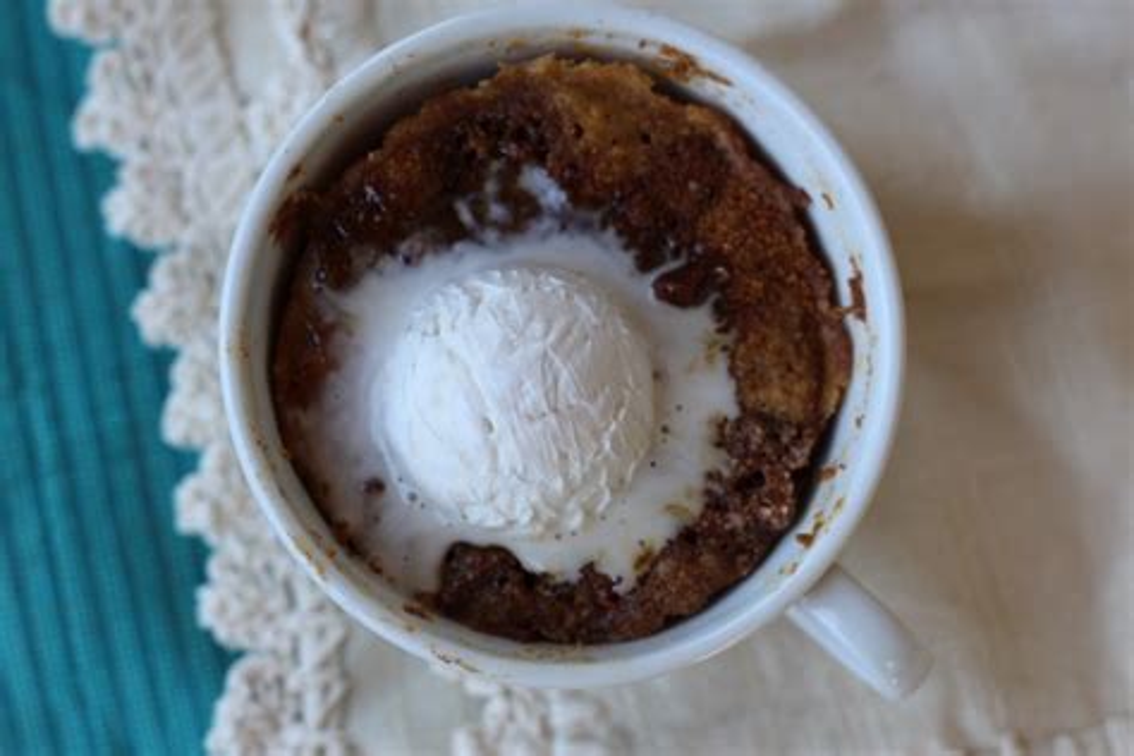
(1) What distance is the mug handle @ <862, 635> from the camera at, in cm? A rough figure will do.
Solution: 28
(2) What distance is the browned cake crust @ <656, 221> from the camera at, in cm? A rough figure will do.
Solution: 29
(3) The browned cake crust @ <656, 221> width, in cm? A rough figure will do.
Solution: 8
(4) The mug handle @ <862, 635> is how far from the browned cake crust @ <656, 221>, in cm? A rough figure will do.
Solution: 7
